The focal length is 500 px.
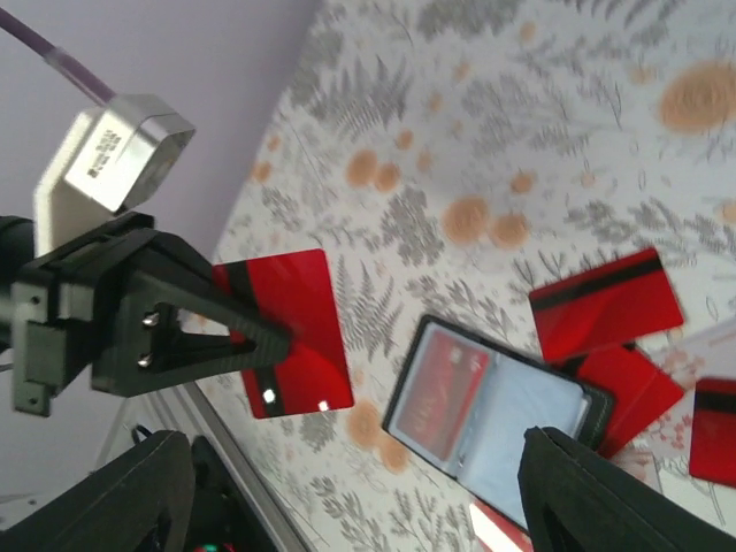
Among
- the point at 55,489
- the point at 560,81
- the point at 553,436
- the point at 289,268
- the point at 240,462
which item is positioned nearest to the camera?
the point at 553,436

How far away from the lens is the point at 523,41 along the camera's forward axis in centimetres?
41.0

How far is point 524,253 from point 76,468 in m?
0.747

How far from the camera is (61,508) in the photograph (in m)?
0.062

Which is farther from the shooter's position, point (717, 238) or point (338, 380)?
point (717, 238)

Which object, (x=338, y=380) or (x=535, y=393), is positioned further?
(x=535, y=393)

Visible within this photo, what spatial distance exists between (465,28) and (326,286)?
1.127ft

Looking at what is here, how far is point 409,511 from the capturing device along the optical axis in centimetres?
38.2

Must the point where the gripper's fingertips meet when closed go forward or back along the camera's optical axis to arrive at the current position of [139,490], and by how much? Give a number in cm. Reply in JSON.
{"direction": "back", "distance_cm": 2.2}

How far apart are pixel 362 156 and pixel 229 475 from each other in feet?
1.213

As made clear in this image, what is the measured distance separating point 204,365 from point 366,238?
0.275m

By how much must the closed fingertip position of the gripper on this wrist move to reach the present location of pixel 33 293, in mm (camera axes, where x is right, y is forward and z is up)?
(-121, 81, 28)

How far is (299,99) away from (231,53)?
0.374 ft

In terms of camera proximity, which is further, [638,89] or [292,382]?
[638,89]

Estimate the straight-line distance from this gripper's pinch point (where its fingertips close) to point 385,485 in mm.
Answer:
337

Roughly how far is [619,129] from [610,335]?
0.466ft

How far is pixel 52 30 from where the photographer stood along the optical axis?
504mm

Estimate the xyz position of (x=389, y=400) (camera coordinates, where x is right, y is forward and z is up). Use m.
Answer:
(0.017, 0.409, -0.103)

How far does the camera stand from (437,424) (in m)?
0.372

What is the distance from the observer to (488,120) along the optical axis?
41.7 cm

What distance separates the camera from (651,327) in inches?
11.79

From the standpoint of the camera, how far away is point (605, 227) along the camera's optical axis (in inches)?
13.15

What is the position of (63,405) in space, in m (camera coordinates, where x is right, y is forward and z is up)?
(-0.436, 0.686, -0.185)

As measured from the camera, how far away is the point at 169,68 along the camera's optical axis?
1.941 ft

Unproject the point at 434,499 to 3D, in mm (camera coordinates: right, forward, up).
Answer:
(50, 372, -169)

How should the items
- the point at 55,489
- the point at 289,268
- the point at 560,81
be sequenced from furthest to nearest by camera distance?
the point at 55,489
the point at 560,81
the point at 289,268

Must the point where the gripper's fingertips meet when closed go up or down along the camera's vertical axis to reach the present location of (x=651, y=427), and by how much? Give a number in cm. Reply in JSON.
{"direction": "down", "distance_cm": 5.3}
